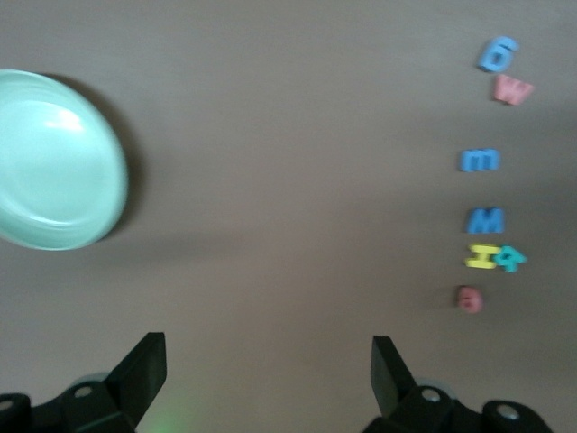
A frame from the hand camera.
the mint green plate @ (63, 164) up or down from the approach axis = Up.
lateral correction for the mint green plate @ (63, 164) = Left.
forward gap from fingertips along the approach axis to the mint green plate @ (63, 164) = 24.2 cm.
